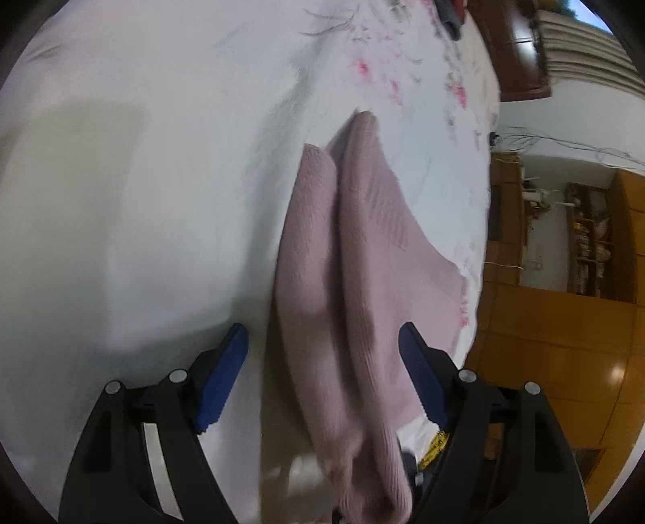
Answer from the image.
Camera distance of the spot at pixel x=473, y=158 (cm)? 52.2
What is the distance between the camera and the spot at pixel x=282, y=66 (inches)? 3.8
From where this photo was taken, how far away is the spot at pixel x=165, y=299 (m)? 0.073
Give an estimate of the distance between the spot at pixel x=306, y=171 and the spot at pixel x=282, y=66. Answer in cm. 6.0
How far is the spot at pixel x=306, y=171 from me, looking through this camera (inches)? 4.6
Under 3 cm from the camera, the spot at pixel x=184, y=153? no
